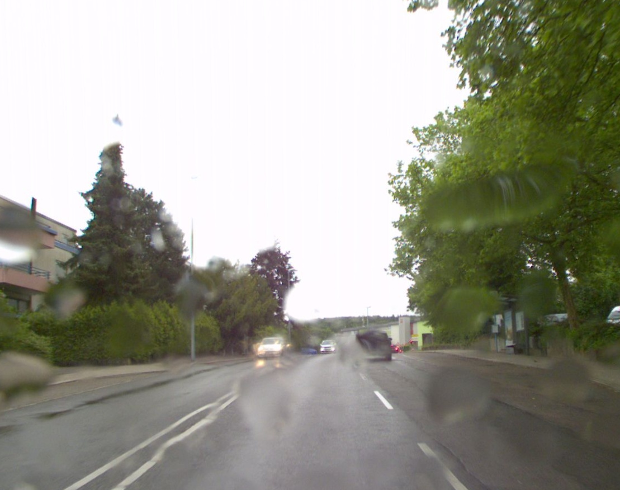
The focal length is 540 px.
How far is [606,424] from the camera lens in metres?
7.97

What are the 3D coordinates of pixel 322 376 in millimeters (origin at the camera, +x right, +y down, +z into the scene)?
(370, 4007, 16258)

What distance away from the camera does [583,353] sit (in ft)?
66.3

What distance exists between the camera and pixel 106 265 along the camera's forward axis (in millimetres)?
28136

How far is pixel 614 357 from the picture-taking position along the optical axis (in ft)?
58.7

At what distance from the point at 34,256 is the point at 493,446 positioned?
33.5 meters

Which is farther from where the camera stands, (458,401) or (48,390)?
(48,390)

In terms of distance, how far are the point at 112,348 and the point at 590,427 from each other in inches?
879

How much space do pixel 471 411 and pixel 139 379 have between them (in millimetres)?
10890

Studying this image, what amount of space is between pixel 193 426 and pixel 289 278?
63781mm

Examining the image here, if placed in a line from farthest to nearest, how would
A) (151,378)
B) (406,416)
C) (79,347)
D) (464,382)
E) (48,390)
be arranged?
(79,347) → (151,378) → (464,382) → (48,390) → (406,416)

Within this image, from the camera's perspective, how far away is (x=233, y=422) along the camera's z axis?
832 cm

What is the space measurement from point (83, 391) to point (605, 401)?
39.1 feet

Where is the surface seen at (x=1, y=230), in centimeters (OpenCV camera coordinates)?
(-1668, -66, 2965)

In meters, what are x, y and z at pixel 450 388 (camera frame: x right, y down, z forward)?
(3.42, 3.45, 12.83)

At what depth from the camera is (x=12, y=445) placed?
270 inches

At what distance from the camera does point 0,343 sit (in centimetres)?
1755

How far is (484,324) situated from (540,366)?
19.0 meters

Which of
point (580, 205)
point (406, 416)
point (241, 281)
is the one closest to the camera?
point (406, 416)

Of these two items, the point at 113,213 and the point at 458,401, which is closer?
the point at 458,401

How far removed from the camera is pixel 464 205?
21.8m

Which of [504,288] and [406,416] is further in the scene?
[504,288]

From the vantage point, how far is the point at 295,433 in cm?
732
